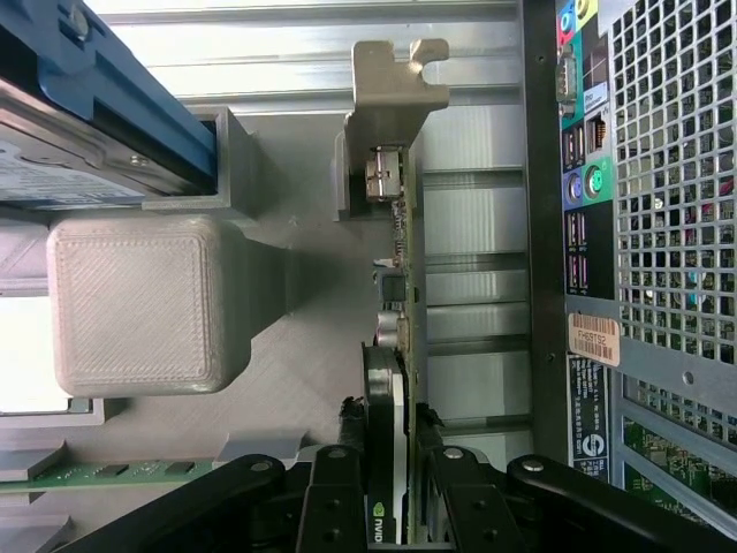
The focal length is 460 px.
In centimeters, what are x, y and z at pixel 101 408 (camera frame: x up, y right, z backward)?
(-5.5, -11.6, -19.6)

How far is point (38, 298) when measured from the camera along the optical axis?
0.194 m

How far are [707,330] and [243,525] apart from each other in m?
0.129

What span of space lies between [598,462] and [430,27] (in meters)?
0.218

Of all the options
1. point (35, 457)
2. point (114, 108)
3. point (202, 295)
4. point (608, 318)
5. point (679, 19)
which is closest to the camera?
point (202, 295)

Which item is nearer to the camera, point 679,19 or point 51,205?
point 679,19

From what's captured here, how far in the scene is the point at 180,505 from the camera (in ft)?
0.276

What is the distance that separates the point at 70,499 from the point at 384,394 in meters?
0.175

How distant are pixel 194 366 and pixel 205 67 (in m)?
0.189

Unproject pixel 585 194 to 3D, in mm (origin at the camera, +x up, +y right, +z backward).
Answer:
(35, 88, -182)

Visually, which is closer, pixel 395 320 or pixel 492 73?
pixel 395 320

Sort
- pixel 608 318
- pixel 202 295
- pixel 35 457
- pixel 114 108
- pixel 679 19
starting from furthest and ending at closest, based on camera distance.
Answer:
pixel 35 457, pixel 608 318, pixel 679 19, pixel 114 108, pixel 202 295

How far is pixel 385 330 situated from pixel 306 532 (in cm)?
8.2

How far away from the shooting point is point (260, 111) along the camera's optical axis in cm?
21.4

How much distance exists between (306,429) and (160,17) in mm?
205

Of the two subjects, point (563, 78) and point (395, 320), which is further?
point (563, 78)

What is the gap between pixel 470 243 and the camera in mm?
218

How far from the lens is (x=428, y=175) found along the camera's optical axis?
0.712 feet

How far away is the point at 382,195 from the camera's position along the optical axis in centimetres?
14.0

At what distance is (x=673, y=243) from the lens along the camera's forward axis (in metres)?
0.136

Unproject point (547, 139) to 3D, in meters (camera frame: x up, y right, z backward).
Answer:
(0.063, 0.080, -0.199)

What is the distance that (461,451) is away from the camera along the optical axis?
109 mm

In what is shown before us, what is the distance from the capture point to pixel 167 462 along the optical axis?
20.6 centimetres
